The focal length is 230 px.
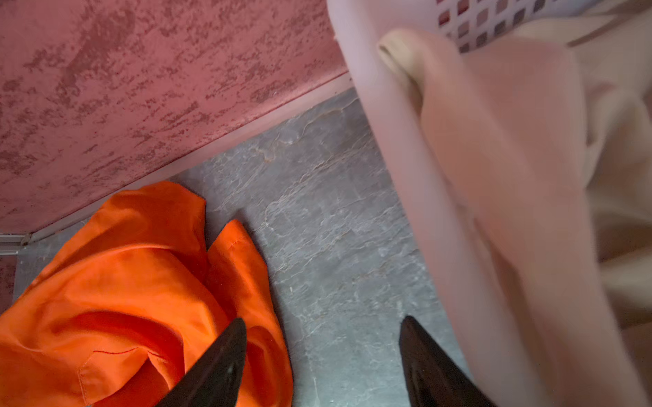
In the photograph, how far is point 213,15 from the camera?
153mm

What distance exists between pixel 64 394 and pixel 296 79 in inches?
13.84

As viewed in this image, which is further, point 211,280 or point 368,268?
point 211,280

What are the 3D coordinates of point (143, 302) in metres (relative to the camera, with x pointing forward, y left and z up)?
(0.206, 0.164, -0.083)

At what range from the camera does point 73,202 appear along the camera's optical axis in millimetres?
409

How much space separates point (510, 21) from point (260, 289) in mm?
246

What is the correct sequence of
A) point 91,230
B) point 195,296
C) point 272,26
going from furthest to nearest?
point 91,230 → point 195,296 → point 272,26

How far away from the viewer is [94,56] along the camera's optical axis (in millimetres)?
162

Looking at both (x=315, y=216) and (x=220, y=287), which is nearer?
(x=315, y=216)

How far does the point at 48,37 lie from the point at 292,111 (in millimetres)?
171

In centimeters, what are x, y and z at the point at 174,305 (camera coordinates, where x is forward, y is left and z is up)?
(20.0, 13.2, -8.3)

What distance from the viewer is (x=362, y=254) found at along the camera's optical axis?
0.188m

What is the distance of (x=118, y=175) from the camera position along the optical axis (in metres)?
0.342

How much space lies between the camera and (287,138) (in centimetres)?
23.2

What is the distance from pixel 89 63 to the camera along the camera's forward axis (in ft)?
0.547

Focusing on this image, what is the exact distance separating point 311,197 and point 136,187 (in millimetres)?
306

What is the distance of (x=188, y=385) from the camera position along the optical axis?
62mm

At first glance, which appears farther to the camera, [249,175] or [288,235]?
[249,175]

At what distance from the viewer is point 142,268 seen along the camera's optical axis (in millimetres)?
207

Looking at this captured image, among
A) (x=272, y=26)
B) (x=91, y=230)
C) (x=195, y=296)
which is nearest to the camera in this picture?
(x=272, y=26)

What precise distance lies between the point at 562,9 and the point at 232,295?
0.301 m

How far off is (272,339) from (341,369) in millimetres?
61

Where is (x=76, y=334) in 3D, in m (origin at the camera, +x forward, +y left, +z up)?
(0.209, 0.229, -0.112)
